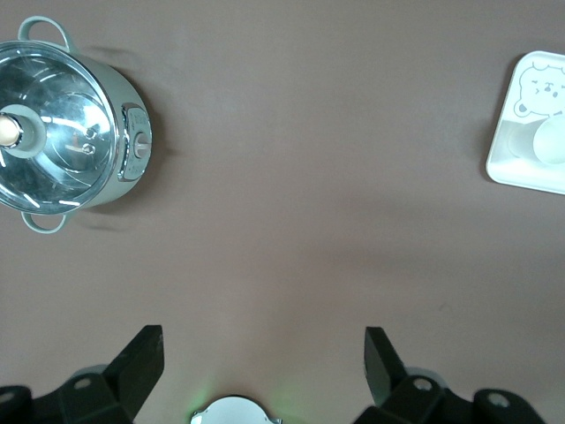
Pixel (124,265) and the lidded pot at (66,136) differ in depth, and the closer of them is the lidded pot at (66,136).
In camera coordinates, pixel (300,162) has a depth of 619 millimetres.
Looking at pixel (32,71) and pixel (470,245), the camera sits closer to pixel (32,71).
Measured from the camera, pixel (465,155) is 609 millimetres away.
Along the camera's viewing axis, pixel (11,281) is 679 millimetres out.
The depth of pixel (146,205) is 642 millimetres.
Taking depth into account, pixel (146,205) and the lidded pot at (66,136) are 171 millimetres apart.
